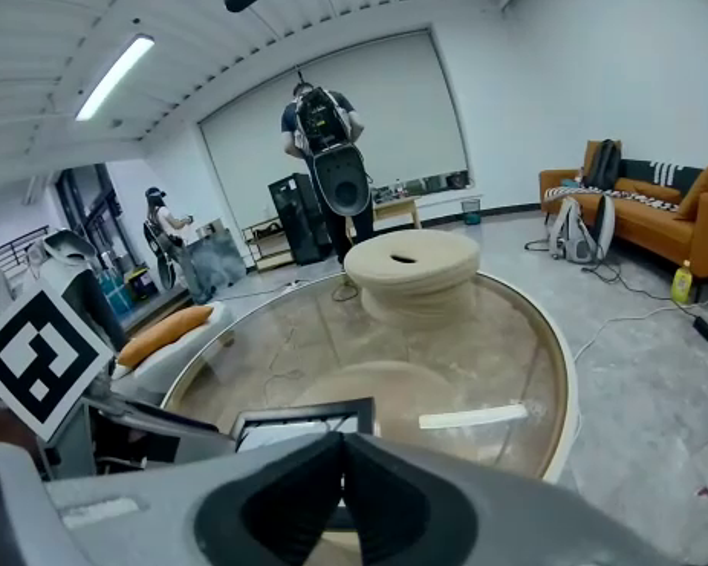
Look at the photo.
checking depth order, pixel (298, 341) or pixel (201, 195) nearer the camera? Pixel (298, 341).
Could you check which is nearer to the camera, pixel (308, 276) or pixel (393, 198)? Pixel (308, 276).
So which is further, pixel (500, 214) or pixel (233, 268)? Pixel (233, 268).
Depth to pixel (202, 299), please. Measure in cm. Write numbers in words. Two hundred eighty-eight centimetres.
